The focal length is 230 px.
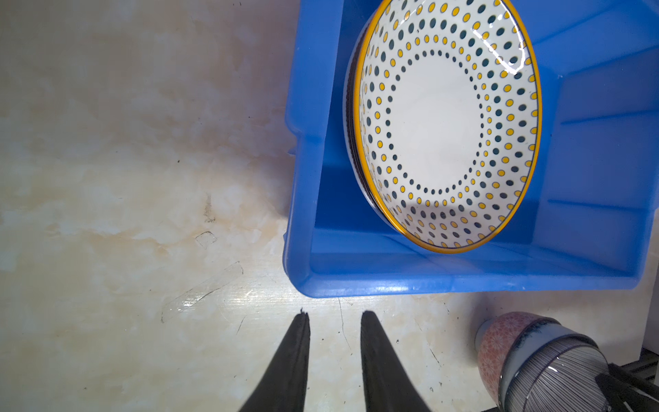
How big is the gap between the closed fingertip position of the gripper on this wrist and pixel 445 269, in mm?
100

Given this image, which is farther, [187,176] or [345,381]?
[345,381]

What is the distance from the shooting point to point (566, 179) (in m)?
0.291

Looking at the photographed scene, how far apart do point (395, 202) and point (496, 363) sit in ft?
0.729

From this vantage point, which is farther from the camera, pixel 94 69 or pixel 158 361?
pixel 158 361

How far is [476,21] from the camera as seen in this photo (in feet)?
0.660

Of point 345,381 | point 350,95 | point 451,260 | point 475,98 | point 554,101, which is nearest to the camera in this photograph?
point 350,95

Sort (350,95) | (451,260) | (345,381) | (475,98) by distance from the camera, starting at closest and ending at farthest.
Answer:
(350,95) → (451,260) → (475,98) → (345,381)

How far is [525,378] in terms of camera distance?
227 millimetres

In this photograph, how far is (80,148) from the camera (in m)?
0.157

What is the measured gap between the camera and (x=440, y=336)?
0.946 ft

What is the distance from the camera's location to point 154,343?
18.4cm

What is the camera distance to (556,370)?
0.224 metres

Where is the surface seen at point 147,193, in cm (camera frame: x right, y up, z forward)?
(-13.9, 0.3, 17.2)

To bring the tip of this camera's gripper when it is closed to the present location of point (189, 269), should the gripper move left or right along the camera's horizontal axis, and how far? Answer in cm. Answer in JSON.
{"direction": "left", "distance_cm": 11.6}

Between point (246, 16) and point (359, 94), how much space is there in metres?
0.118

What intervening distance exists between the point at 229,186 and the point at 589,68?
0.431 meters

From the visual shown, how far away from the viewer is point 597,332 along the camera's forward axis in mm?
412

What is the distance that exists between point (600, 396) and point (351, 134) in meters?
0.342

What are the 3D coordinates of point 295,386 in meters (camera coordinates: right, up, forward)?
(-0.011, -0.051, 0.067)

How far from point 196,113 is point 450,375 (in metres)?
0.399

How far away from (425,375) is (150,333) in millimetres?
300

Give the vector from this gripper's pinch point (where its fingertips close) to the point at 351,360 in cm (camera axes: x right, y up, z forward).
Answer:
(2.2, -11.3, 15.4)

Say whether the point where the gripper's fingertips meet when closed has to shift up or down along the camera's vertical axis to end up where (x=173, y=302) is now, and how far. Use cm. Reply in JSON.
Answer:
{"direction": "down", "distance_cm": 2.8}

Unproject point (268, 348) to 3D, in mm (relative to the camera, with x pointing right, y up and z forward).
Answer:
(-60, -132, 216)

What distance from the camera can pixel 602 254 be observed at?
0.255 meters

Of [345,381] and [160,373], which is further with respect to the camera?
[345,381]
